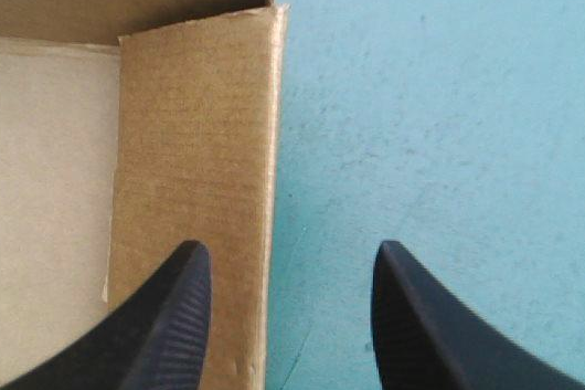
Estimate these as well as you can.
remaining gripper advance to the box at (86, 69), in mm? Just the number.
171

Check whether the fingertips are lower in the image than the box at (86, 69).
yes

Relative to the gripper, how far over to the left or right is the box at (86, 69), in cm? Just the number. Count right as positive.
-10.2

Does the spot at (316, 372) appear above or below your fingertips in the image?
below

